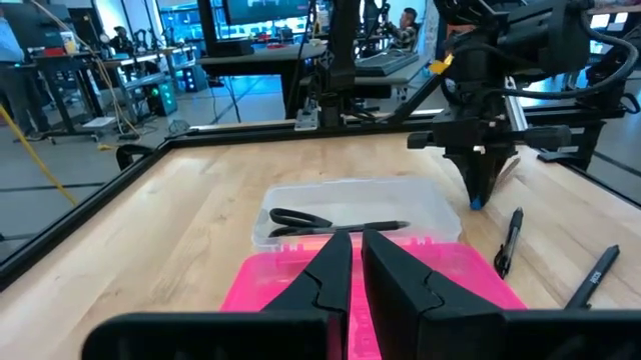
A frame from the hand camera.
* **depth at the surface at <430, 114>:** 0.77 m
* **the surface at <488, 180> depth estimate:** 0.40 m
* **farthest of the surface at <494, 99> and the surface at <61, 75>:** the surface at <61, 75>
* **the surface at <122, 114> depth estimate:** 3.77 m
